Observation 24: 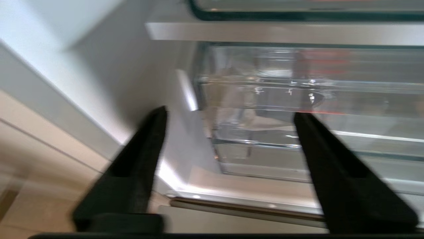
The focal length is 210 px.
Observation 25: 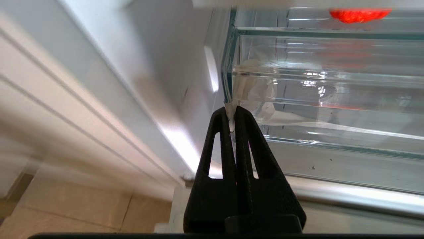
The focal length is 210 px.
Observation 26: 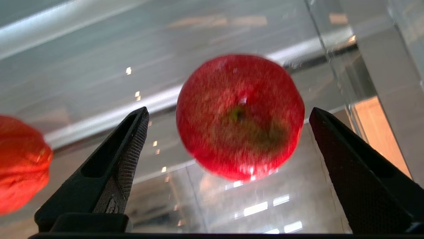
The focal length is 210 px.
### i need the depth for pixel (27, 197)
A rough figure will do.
About 18cm

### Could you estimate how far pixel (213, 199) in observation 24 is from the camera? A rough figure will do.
About 26cm

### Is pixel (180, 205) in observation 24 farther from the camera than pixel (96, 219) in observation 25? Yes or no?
No

